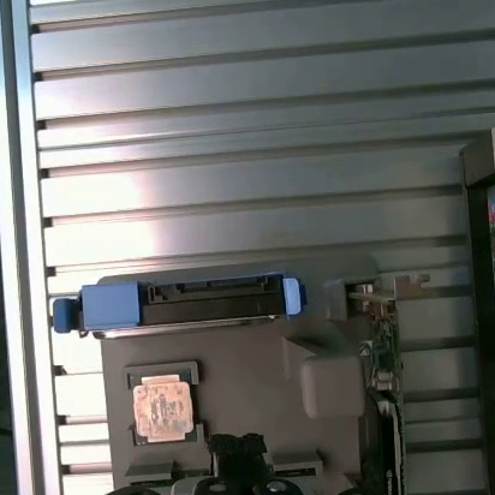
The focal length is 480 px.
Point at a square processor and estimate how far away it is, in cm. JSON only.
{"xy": [159, 407], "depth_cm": 35.3}
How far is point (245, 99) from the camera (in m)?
0.37
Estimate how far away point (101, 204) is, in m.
0.38
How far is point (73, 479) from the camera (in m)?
0.38
